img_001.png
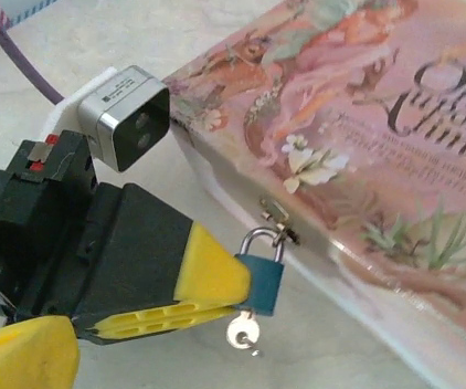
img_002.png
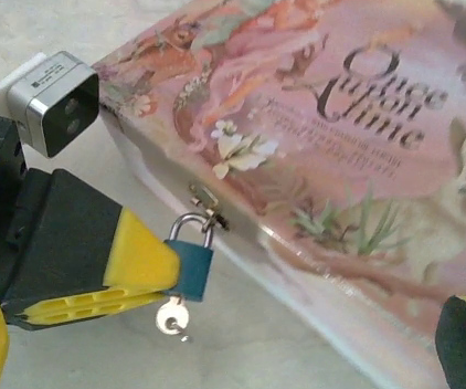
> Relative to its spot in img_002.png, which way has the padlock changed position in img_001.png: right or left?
Right.
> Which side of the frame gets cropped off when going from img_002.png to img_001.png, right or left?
Right.
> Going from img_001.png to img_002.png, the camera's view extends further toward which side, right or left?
Right.
